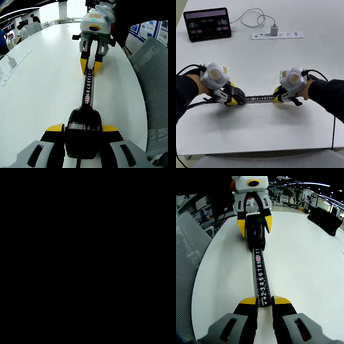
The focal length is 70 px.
quick check: the blade at (87, 87) or the black tape measure case at (83, 134) closer to cam?
the black tape measure case
Would you say the surface at (44, 127) is behind the surface at (56, 79), depth-wise, from the camera's view? (yes/no)
no
Identify whichever of the surface at (40, 88) and the surface at (102, 119) lies farther from the camera.
the surface at (40, 88)
Estimate how far from the lens the surface at (105, 64) is.
27.7 cm
I want to know how far the blade at (87, 87) is from the black tape measure case at (83, 134).
14.4 cm
How far into the scene is the surface at (24, 116), counting from the camera?
14.2 cm
Guess how far the surface at (74, 103) is from the lens.
17.8 cm
How far from the surface at (24, 116) is the surface at (74, 103)?
15.5 cm
